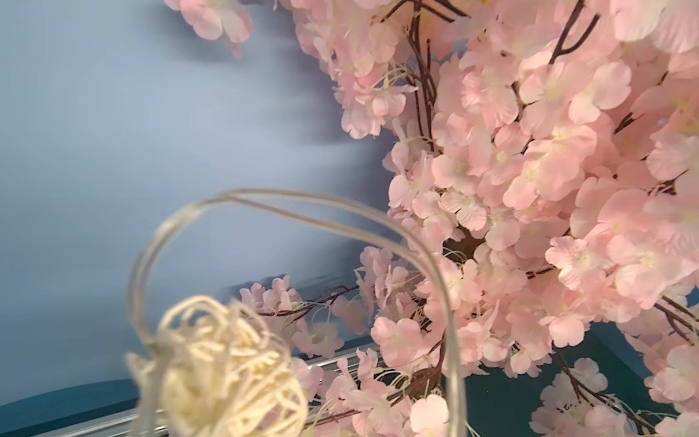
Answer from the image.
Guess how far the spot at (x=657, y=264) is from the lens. about 0.211 meters
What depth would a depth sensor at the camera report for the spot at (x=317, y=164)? about 0.398 meters
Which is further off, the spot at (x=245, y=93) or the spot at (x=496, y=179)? the spot at (x=245, y=93)
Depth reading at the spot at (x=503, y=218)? about 0.270 meters
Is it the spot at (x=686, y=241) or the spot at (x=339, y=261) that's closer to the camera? the spot at (x=686, y=241)
